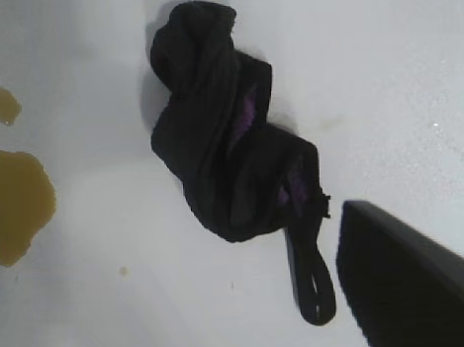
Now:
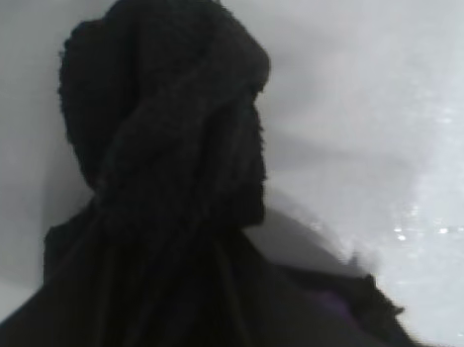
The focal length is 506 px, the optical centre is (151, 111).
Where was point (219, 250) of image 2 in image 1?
on the gripper
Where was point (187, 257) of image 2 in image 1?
moved
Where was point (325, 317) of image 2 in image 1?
on the gripper
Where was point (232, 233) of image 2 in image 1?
on the gripper
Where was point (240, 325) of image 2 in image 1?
on the gripper
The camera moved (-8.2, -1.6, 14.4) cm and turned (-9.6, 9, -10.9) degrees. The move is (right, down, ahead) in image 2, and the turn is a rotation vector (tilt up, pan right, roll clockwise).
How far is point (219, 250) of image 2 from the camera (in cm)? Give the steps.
In image 1: it moves with the camera, so can't triangulate
Depth by eye ≈ 9.4 cm
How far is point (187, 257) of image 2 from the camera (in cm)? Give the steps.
In image 1: it moved, so can't triangulate
Depth by eye ≈ 9.1 cm
